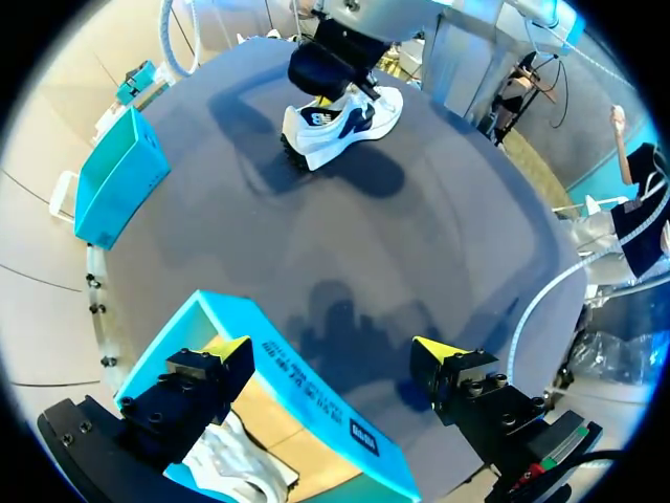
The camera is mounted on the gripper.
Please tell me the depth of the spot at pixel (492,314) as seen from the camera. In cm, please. It's 31.0 centimeters away.
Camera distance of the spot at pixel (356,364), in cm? About 30.5 centimeters from the camera.
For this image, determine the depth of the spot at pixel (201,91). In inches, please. It's 20.1 inches away.
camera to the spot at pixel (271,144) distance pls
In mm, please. Its depth is about 413 millimeters.
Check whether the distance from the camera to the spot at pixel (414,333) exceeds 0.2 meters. Yes
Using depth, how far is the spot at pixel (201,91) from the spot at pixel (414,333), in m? roughly 0.936 meters
